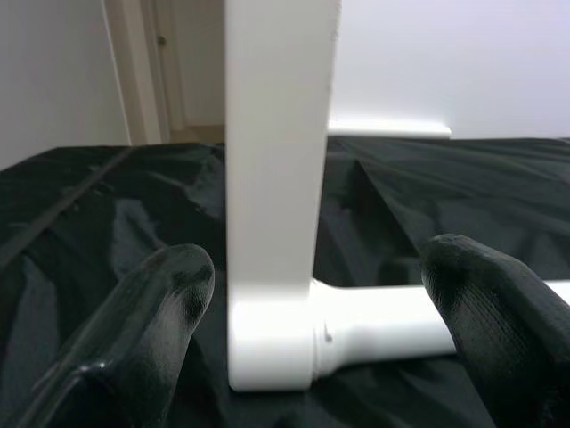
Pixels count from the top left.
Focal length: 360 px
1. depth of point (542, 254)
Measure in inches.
11.4 inches.
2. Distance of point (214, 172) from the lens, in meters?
0.481 meters.
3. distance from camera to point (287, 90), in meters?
0.134 meters.
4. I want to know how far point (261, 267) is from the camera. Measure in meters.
0.167 meters.
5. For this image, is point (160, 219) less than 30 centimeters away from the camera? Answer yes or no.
No.
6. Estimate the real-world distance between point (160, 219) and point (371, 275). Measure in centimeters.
21.0 centimeters.
